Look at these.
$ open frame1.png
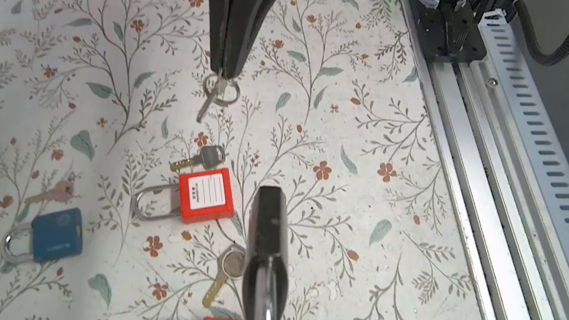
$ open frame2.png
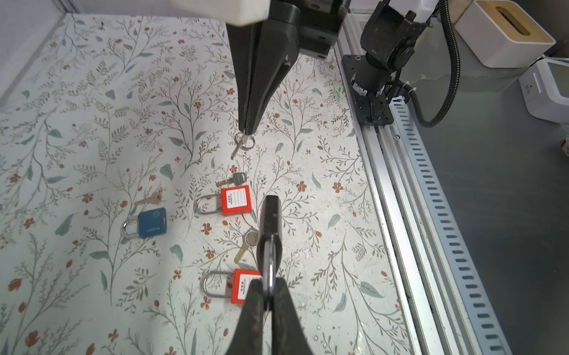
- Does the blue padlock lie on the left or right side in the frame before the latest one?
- Left
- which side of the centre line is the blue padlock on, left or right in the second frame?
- Left
